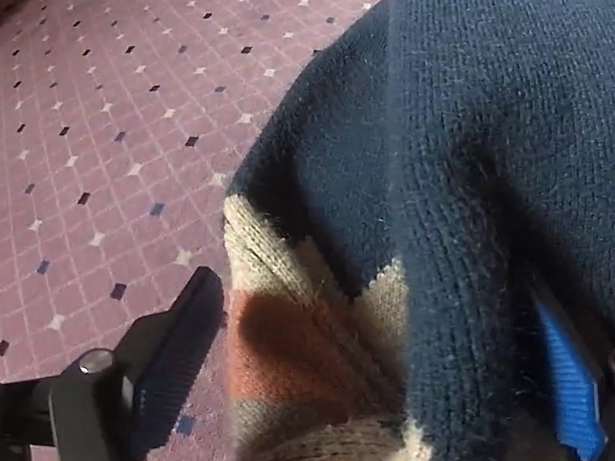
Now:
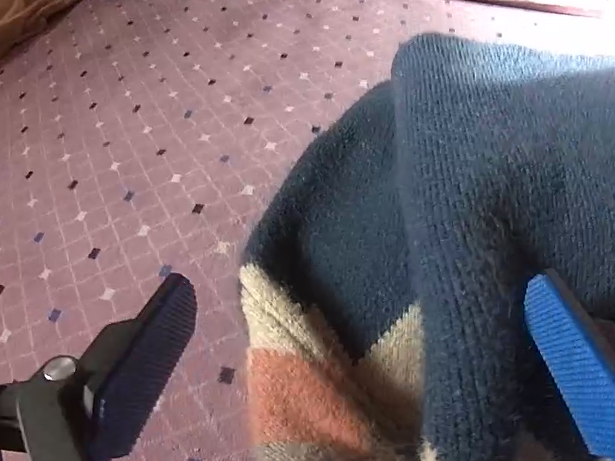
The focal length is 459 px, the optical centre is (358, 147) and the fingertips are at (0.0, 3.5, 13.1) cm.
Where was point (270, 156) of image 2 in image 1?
[268, 82]
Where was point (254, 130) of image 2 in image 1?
[251, 59]
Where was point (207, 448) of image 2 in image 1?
[200, 402]
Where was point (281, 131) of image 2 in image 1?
[281, 57]
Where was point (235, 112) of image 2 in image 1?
[232, 42]
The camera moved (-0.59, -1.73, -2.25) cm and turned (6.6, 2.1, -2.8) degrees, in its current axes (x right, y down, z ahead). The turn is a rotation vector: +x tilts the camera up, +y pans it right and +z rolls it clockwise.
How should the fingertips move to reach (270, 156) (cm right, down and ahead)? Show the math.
Match in image 1: (268, 82)
Lens distortion: small
Corrected for the turn = (268, 82) rotated by (-6.6, -2.1, 2.8) degrees = (253, 130)
Disparity in y = 130 - 156 = -26 px
Pixels from centre = 130 - 147 = -17 px
Depth = (focal length * move down - pixels from centre * move ahead) / disparity = (459 * (-1.73) - (-17) * (-2.25)) / (-26) = (-794.07 - 38.25) / (-26) = -832.32 / (-26) = 32.0 cm
Right of the camera = (x - centre x) * depth / focal length = (270 - 358) * 32.0 / 459 = -6.1 cm
Down from the camera = (y - centre y) * depth / focal length = (156 - 147) * 32.0 / 459 = 0.6 cm
From the fingertips = (right, down, depth) - fingertips = (-6.1, 0.6, 32.0) - (0.0, 3.5, 13.1) = (-6.1, -2.9, 18.9) cm
Would closing now pinch that exact spot? no
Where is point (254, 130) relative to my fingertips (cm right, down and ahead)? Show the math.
Match in image 1: (251, 59)
Lens distortion: too large to triangulate
Depth by eye: about 33.7 cm
Right of the camera: about -7.8 cm
Down from the camera: about -1.2 cm
From the fingertips = (right, down, depth) - fingertips = (-7.8, -1.2, 33.7) - (0.0, 3.5, 13.1) = (-7.8, -4.7, 20.6) cm
Would closing now pinch that exact spot? no
